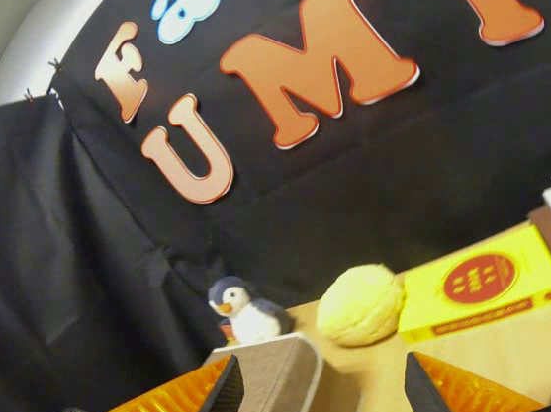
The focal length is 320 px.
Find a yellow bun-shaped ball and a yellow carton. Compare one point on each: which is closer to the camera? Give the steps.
Yellow bun-shaped ball: pixel (360, 305), depth ≈ 49.5 cm
Yellow carton: pixel (497, 279), depth ≈ 44.4 cm
Comparison: 44.4 < 49.5
Closer to the camera: yellow carton
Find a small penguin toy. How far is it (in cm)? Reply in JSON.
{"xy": [259, 318], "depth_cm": 66.6}
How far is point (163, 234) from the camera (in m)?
1.017
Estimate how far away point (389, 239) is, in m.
0.758
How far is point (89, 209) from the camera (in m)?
0.938
